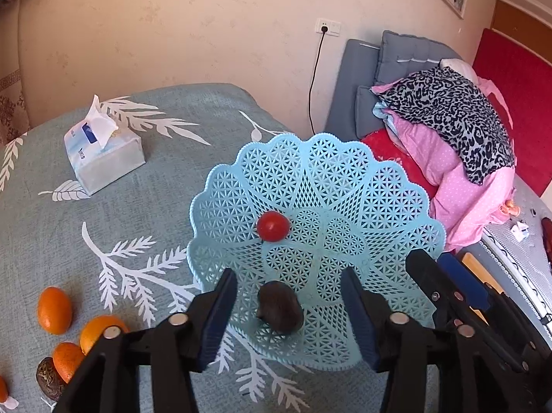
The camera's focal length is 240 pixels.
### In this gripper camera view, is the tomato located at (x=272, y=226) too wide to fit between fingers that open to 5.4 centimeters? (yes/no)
no

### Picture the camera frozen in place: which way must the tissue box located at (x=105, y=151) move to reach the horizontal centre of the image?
right

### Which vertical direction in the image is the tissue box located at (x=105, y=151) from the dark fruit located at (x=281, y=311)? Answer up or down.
up

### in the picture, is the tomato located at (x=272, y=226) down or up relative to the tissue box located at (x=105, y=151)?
down

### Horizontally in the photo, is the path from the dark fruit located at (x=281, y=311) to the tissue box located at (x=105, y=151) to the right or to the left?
left

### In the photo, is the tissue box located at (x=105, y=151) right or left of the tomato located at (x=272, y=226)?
left

